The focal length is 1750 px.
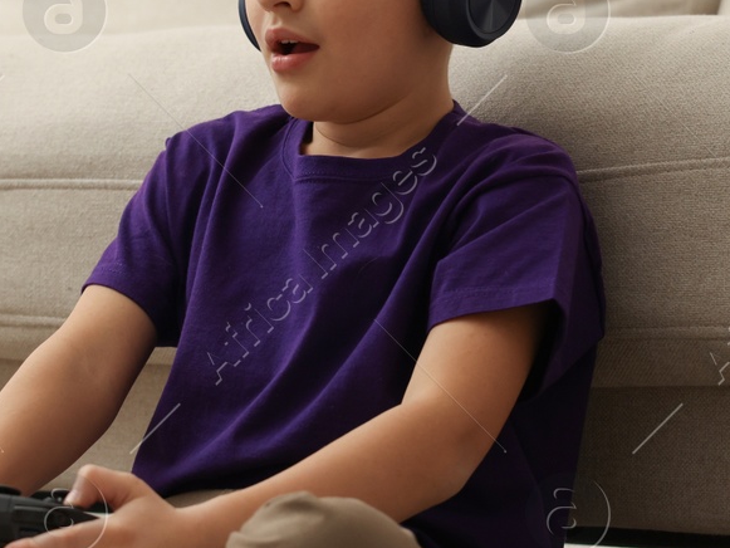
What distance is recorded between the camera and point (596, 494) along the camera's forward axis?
3.48 ft

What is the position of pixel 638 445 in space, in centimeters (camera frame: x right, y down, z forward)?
(16, 10, 105)

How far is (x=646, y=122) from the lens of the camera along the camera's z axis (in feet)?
3.38

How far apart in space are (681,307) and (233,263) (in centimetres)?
26

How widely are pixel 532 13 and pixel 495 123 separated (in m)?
0.57

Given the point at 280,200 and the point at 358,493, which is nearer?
the point at 358,493

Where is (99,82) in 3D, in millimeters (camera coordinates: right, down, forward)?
(-182, -132, 1198)

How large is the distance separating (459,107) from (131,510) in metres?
0.37

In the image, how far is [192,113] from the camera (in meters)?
1.15

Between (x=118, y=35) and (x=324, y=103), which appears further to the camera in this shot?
(x=118, y=35)

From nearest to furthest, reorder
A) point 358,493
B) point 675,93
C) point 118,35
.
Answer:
point 358,493
point 675,93
point 118,35

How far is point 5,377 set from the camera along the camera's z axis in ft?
4.01

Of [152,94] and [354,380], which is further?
[152,94]

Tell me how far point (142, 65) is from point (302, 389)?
12.7 inches

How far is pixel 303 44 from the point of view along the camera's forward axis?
0.99 metres

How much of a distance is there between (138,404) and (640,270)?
14.0 inches

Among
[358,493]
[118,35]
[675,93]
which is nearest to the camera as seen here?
[358,493]

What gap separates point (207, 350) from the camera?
103cm

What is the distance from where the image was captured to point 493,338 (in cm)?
92

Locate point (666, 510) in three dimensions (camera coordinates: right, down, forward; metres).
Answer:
(0.18, 0.14, 1.04)

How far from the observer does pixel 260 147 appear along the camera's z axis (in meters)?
1.08

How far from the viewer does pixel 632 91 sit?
104cm

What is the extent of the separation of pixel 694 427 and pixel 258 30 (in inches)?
13.6
